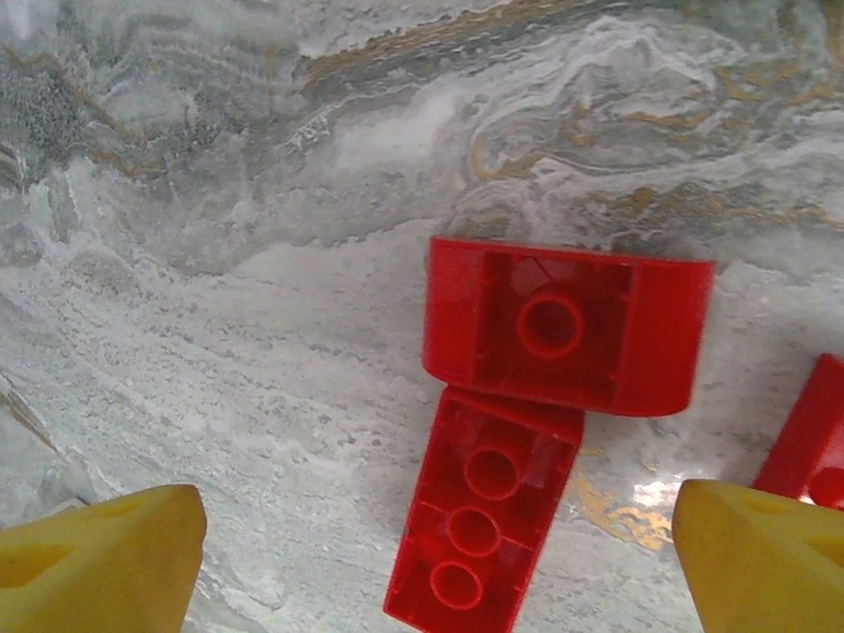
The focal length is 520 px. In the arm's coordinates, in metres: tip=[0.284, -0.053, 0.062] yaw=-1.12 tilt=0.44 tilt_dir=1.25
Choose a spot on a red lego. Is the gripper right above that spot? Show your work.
Red lego: at (499, 458)
Going straight down, the gripper lands at: (474, 454)
Gap right in the image ≈ 0.004 m
Gap up in the image ≈ -0.003 m
Image right, in the arm's axes = (cos(yaw), sin(yaw)) = (cos(-1.12), sin(-1.12)) = (0.436, -0.900)
Image up, in the arm's axes = (-sin(yaw), cos(yaw)) = (0.900, 0.436)
Move = gap right × image right + gap up × image up = 0.004 × (0.436, -0.900) + (-0.003) × (0.900, 0.436) = (-0.001, -0.005) m
Target = tip + move = (0.284, -0.053) + (-0.001, -0.005) = (0.283, -0.058) m
Length of the move = √((-0.001)² + (-0.005)²) = 0.005 m
Lined up (within 0.02 m)? 0.005 < 0.02, so yes
